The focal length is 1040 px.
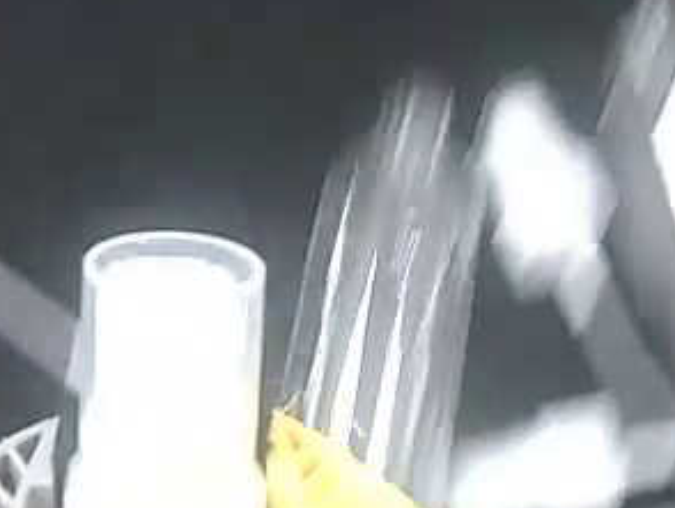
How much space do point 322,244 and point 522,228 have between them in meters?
0.055

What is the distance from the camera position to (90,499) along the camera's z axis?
11.6cm

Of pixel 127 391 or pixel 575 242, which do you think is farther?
pixel 575 242

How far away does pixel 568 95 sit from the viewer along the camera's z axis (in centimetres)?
31.5

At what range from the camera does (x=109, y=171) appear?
293 millimetres

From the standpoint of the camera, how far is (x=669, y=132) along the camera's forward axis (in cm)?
31.2

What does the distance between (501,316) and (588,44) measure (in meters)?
0.088

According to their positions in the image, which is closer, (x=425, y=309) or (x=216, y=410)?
(x=216, y=410)

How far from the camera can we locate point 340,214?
0.975 ft

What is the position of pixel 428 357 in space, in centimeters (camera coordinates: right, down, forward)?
(2.4, 2.8, 28.3)

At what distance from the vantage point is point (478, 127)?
0.310 meters

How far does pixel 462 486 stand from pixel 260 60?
0.439 feet

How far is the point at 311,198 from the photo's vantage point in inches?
11.59

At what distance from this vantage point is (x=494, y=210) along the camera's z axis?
11.85 inches

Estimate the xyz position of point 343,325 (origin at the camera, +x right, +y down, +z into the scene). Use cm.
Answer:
(0.2, 1.9, 28.5)

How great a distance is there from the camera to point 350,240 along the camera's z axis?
0.295m

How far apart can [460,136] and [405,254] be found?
1.58 inches

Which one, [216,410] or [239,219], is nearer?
[216,410]

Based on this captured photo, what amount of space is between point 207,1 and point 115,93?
4.1 centimetres

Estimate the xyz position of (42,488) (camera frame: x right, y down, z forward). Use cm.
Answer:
(-3.3, 2.6, 11.2)

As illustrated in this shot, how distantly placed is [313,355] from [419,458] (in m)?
0.038
